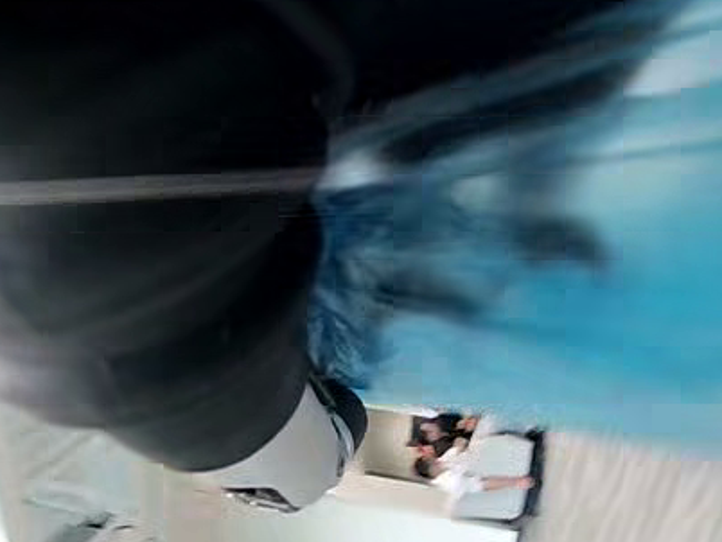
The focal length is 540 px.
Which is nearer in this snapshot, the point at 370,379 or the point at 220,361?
the point at 220,361

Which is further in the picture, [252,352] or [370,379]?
[370,379]

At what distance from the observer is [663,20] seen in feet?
0.281

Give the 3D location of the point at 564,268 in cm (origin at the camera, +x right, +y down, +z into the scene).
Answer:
(3.1, 0.0, 8.2)

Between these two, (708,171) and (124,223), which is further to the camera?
(708,171)

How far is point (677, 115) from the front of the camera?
0.090 m

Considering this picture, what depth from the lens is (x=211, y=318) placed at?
0.069 meters

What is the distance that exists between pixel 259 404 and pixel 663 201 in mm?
75

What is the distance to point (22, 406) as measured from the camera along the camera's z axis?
8.1 cm

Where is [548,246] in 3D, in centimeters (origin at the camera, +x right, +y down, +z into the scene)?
(2.8, -0.3, 8.1)

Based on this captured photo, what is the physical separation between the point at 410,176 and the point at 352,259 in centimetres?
1.6

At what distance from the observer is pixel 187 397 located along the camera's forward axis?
0.076 metres

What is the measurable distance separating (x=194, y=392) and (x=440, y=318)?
4.2 cm

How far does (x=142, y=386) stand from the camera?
7.1 centimetres

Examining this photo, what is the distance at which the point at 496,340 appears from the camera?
9.1 cm

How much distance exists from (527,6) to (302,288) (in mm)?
51

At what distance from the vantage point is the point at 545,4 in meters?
0.081

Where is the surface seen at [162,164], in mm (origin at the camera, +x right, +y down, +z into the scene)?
(-22, -12, 63)

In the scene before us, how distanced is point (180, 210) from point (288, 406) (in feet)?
0.124

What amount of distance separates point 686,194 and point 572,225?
0.027 metres

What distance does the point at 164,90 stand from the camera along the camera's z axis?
62 millimetres
